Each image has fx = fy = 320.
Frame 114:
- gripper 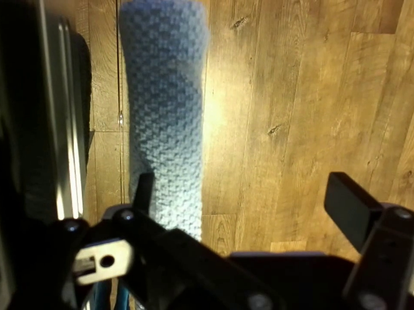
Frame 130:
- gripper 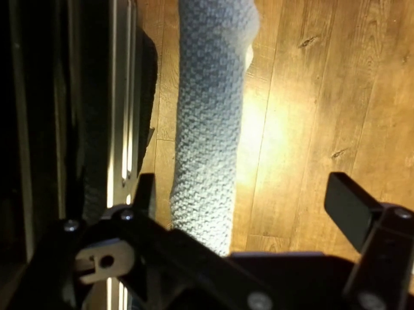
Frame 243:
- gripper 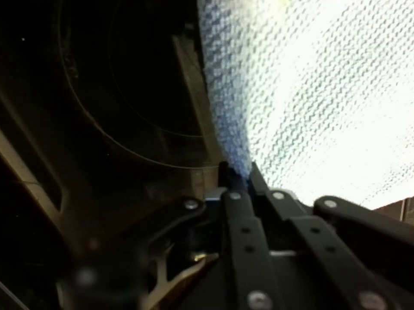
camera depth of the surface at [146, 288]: 93 mm
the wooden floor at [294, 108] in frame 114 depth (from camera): 1059 mm
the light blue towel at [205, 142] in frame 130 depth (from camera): 172 mm
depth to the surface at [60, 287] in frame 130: 79 mm
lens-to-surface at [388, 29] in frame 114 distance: 1031 mm
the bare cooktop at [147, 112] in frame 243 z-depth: 794 mm
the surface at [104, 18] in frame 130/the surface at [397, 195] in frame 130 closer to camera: The surface at [104, 18] in frame 130
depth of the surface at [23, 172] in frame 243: 486 mm
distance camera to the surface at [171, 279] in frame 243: 114 mm
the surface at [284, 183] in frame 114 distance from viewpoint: 1151 mm
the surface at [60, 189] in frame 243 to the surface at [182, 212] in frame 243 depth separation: 498 mm
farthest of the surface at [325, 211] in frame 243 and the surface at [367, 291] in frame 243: The surface at [325, 211] in frame 243
